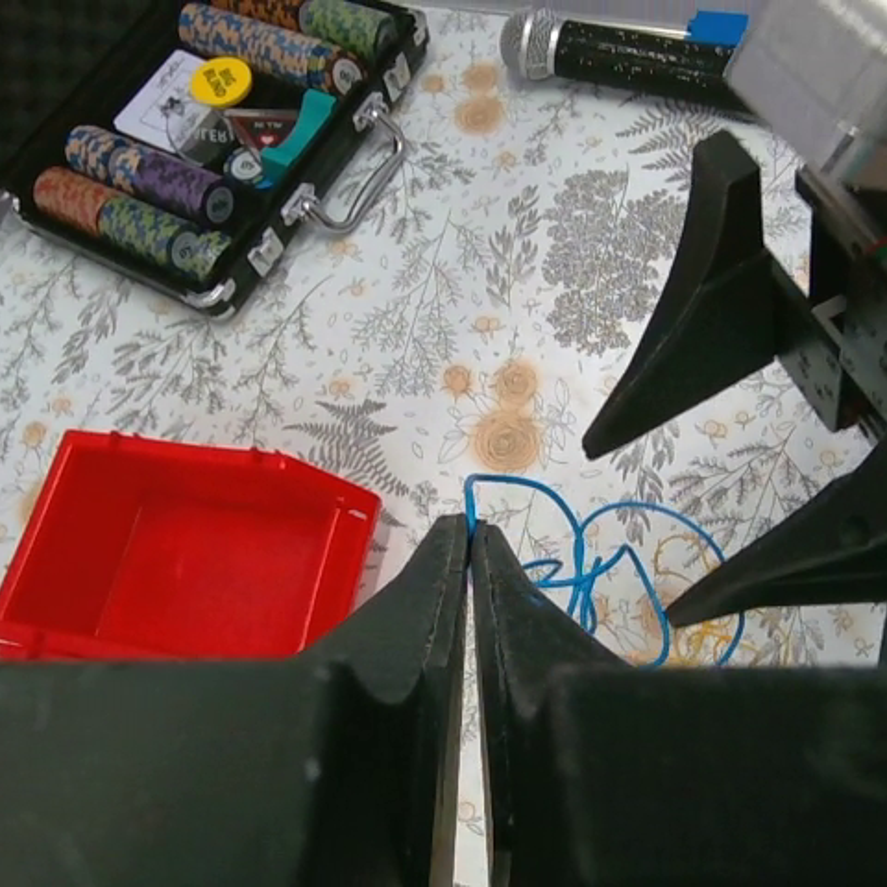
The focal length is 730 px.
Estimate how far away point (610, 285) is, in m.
0.50
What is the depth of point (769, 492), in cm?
42.9
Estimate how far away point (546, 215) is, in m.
0.53
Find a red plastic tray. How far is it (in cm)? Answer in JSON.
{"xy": [161, 549], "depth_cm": 46.2}
